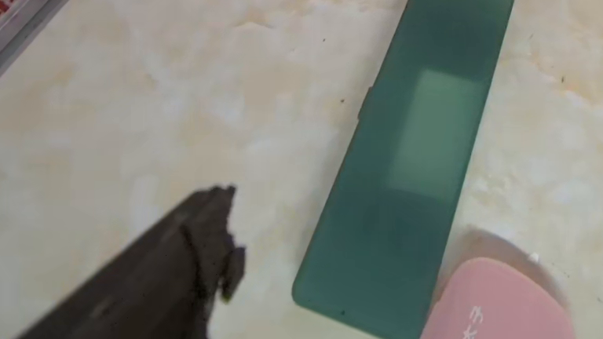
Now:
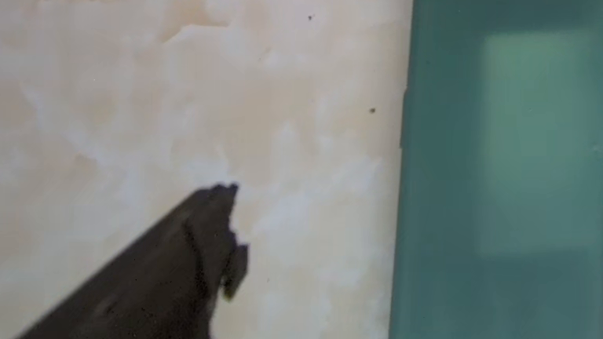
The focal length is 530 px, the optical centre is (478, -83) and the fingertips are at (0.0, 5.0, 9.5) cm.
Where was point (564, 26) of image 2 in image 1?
[464, 76]
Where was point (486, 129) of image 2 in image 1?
[409, 117]
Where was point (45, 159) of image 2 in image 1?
[125, 70]
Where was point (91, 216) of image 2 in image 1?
[140, 114]
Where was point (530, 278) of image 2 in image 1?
[407, 213]
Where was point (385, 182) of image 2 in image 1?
[337, 144]
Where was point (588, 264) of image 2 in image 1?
[444, 206]
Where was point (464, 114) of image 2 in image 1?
[400, 105]
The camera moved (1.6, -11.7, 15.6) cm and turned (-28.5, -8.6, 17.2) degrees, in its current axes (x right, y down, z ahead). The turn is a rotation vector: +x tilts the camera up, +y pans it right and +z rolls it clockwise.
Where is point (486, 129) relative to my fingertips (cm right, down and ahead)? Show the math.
In image 1: (409, 117)
Lens distortion: small
Corrected for the turn = (409, 117) rotated by (28.5, 8.6, -17.2) degrees = (511, -154)
Shift in y = -154 - 129 = -283 px
Pixels from centre = -154 - (-83) = -71 px
Depth = (focal length * move down - pixels from centre * move ahead) / shift = (530 * (-11.7) - (-71) * 15.6) / (-283) = (-6201 - (-1107.6)) / (-283) = -5093.4 / (-283) = 18.0 cm
Right of the camera: about 0.3 cm
Down from the camera: about 6.8 cm
Offset = (right, down, depth) - fingertips = (0.3, 6.8, 18.0) - (0.0, 5.0, 9.5) = (0.3, 1.8, 8.5) cm
Between the fingers? no
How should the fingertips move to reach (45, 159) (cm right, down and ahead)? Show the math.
In image 1: (125, 70)
Lens distortion: small
Corrected for the turn = (125, 70) rotated by (28.5, 8.6, -17.2) degrees = (260, -122)
Shift in y = -122 - 159 = -281 px
Pixels from centre = -122 - (-83) = -39 px
Depth = (focal length * move down - pixels from centre * move ahead) / shift = (530 * (-11.7) - (-39) * 15.6) / (-281) = (-6201 - (-608.4)) / (-281) = -5592.6 / (-281) = 19.9 cm
Right of the camera: about -16.4 cm
Down from the camera: about 8.6 cm
Offset = (right, down, depth) - fingertips = (-16.4, 8.6, 19.9) - (0.0, 5.0, 9.5) = (-16.4, 3.6, 10.4) cm
Between the fingers? no
